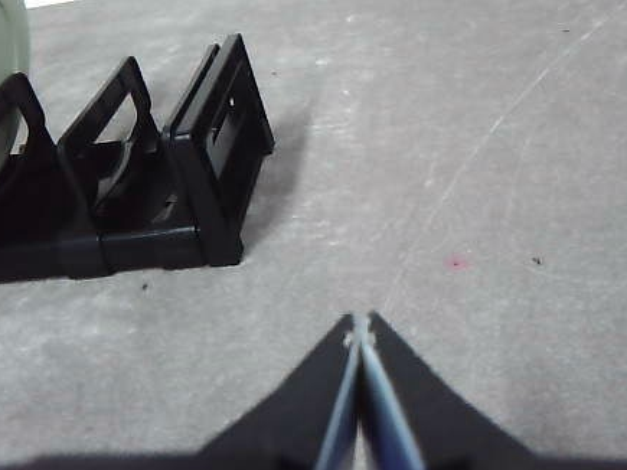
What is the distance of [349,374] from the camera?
104 millimetres

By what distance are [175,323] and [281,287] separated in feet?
0.17

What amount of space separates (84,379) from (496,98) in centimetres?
28.9

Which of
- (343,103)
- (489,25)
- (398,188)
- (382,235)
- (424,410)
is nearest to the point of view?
(424,410)

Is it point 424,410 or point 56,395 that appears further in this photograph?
point 56,395

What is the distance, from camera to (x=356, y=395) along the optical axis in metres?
0.11

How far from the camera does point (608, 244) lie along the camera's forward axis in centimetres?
29.0

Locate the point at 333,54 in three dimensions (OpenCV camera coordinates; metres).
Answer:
(0.016, -0.147, 0.523)

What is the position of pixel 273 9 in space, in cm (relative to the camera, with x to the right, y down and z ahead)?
(-4.0, -22.1, 63.2)

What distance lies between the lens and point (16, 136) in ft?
1.38

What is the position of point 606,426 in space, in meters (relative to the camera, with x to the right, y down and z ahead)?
(0.102, 0.067, 0.224)

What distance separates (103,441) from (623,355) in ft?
0.68

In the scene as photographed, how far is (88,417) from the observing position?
28.3 cm

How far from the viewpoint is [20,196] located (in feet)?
1.33

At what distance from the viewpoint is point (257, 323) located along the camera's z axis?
0.30 metres

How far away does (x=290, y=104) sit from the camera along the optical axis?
470 millimetres

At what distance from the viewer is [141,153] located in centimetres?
42.1

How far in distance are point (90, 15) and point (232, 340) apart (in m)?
0.56

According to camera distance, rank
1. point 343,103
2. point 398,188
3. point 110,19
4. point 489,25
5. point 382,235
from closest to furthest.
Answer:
point 382,235, point 398,188, point 343,103, point 489,25, point 110,19

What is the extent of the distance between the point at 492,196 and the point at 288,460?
0.29m

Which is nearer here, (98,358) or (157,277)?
(98,358)

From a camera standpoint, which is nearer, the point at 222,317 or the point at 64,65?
the point at 222,317
